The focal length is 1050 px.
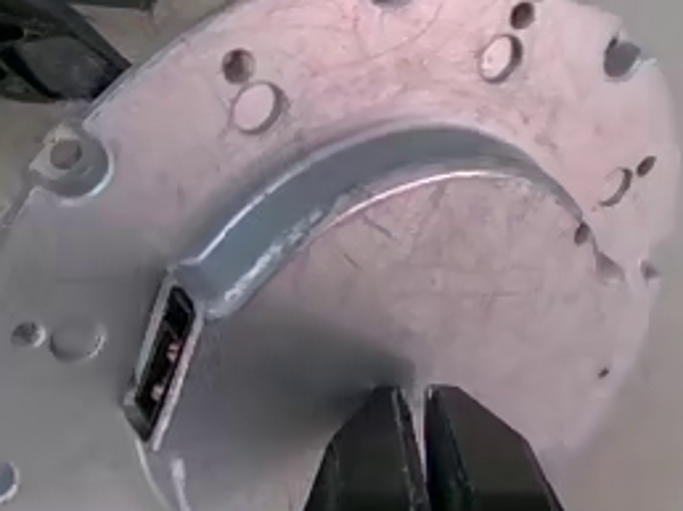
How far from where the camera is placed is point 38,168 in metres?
0.094

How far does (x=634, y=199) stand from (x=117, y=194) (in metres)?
0.064

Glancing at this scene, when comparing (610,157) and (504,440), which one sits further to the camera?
(610,157)

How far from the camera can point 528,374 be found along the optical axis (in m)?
0.117

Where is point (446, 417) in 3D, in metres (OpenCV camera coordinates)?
(0.009, 0.014, 0.090)

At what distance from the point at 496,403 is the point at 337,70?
0.041 metres

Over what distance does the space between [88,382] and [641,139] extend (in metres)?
0.070

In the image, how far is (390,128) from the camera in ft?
0.346

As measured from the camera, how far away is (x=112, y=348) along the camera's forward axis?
0.104m

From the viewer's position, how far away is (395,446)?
0.280ft

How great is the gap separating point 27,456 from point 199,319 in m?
0.026

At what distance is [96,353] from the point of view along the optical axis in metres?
0.104

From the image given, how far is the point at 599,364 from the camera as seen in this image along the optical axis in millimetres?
123

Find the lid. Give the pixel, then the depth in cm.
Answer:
(337, 274), 9.9 cm

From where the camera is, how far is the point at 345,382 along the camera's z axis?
105mm

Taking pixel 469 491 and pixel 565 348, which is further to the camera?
pixel 565 348

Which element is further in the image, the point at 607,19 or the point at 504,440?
the point at 607,19

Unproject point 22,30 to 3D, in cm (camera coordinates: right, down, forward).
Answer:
(-5.1, -3.6, 16.5)
